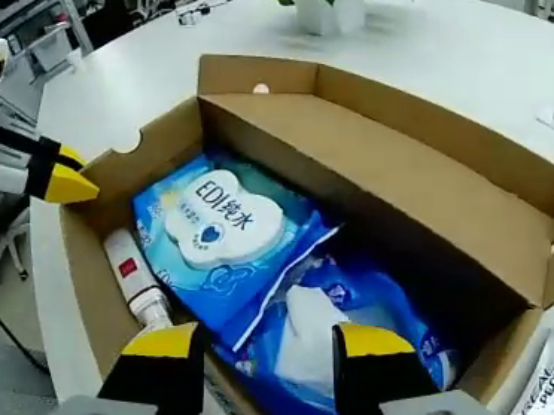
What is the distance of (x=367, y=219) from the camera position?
0.161 meters

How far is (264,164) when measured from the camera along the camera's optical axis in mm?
230

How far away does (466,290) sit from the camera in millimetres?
121

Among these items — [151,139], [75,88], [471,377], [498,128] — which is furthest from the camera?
[75,88]

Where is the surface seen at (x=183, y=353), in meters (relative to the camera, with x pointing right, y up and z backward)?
(-0.029, -0.047, -0.089)

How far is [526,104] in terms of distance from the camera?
0.973ft

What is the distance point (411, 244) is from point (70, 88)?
108.4 centimetres

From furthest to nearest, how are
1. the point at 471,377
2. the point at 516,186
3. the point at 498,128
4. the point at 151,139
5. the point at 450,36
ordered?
the point at 450,36, the point at 498,128, the point at 151,139, the point at 516,186, the point at 471,377

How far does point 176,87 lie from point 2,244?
180.3cm

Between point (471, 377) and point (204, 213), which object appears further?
point (204, 213)

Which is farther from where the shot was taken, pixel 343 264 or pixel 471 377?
pixel 343 264

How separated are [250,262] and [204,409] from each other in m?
0.097

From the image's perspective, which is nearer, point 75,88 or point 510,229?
point 510,229

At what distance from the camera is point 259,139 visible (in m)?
0.215

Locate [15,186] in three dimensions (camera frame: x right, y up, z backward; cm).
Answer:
(-18.6, 1.2, -16.6)

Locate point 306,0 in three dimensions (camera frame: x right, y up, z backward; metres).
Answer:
(0.058, 0.389, -0.499)

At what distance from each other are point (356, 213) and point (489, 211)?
0.281 feet

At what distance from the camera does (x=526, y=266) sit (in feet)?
0.364

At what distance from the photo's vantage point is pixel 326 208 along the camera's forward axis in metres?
0.189

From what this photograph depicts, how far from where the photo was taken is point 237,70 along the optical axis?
0.926 ft

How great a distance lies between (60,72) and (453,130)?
206.2 cm

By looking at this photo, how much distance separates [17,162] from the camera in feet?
0.557

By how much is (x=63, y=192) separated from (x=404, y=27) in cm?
63.7
